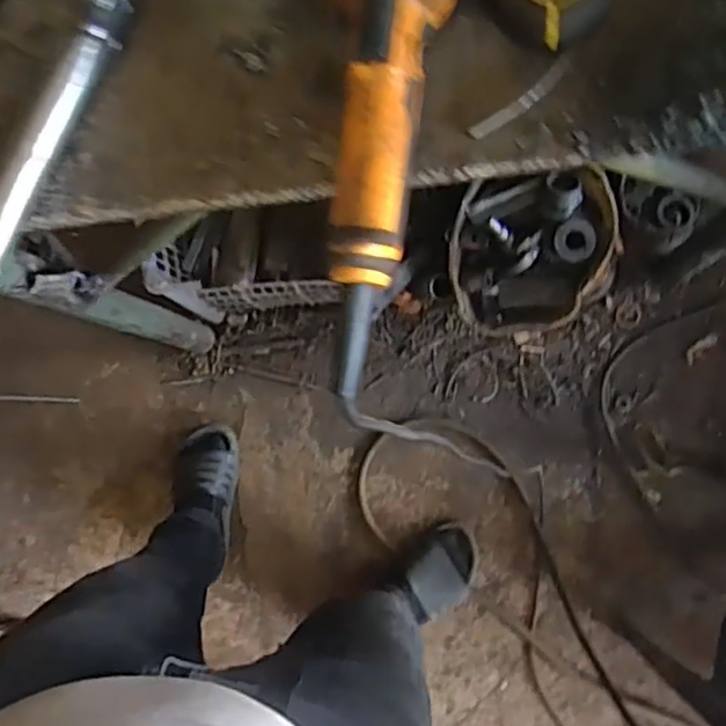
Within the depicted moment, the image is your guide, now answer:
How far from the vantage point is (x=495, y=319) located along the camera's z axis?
1.09 m

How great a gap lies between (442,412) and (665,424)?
1.200ft

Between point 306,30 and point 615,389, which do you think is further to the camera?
point 615,389

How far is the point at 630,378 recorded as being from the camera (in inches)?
45.72

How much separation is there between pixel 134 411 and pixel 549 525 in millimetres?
728

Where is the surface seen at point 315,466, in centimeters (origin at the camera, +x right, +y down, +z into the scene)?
(-7.8, 17.3, 124.3)

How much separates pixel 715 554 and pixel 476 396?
1.460ft

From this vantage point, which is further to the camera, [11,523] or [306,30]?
[11,523]

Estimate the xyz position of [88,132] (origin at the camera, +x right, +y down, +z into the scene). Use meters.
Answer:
(-0.137, -0.116, 0.370)

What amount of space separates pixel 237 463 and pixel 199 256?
13.86 inches

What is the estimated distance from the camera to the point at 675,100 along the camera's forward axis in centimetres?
31.3

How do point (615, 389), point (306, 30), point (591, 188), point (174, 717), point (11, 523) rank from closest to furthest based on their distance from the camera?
point (174, 717), point (306, 30), point (591, 188), point (615, 389), point (11, 523)

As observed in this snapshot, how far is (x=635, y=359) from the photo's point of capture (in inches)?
45.79

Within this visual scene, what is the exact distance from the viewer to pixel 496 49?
34.7 cm

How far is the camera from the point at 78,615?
0.63m

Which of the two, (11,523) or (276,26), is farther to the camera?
(11,523)

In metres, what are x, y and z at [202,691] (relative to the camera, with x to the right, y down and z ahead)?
(-0.077, 0.159, 0.366)

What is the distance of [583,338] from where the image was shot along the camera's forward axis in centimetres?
117.7

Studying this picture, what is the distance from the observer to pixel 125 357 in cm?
129.3

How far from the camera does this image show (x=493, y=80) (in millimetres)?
345

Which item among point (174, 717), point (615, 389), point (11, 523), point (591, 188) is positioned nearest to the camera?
point (174, 717)

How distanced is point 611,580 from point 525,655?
18.7 centimetres

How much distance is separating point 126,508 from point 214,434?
0.695ft
